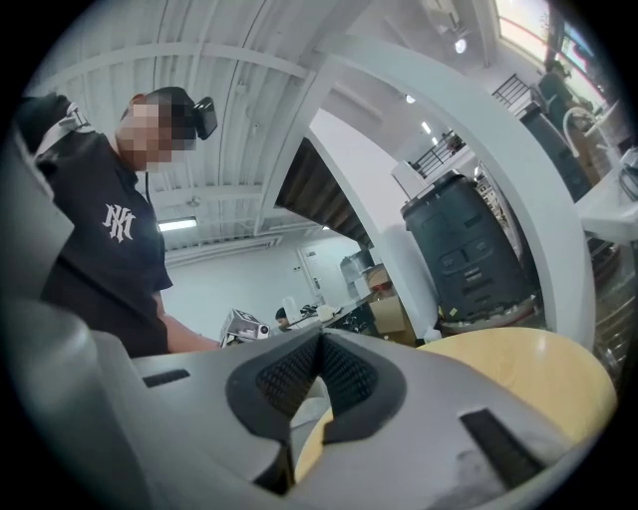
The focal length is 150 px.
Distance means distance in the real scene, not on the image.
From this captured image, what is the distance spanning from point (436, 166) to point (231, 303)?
7.048 metres

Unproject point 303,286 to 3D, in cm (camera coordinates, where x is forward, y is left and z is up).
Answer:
(348.6, 38.7, -81.3)

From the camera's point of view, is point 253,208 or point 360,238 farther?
point 360,238

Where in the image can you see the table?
(508, 364)

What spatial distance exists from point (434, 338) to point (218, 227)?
3.317 meters

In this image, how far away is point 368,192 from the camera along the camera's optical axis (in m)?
1.211

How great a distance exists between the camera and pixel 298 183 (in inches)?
84.79

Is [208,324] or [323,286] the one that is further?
[323,286]

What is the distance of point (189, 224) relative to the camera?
1.701m

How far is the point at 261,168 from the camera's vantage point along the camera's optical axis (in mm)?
1869

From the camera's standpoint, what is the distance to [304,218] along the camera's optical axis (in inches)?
129.42

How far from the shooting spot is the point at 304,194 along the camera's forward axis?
7.758 feet

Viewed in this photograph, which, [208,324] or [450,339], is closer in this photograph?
[450,339]

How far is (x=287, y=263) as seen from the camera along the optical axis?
353.5cm

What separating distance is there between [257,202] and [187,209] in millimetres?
1116

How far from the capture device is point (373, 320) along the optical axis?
35.77 inches

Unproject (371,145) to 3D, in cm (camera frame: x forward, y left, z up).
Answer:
(219.7, -87.8, 181.7)

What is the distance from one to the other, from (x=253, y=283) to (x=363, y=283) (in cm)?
231.0
